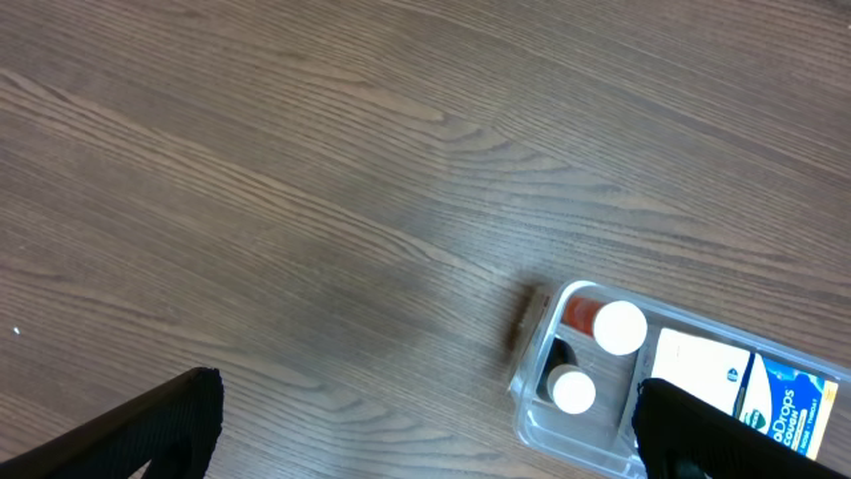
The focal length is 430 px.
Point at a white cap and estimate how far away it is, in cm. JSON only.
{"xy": [618, 319], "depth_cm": 27.7}
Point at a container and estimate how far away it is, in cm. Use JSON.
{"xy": [589, 438], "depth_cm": 41.0}
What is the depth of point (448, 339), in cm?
41.3
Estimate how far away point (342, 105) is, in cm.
41.7
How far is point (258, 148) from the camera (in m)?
0.414
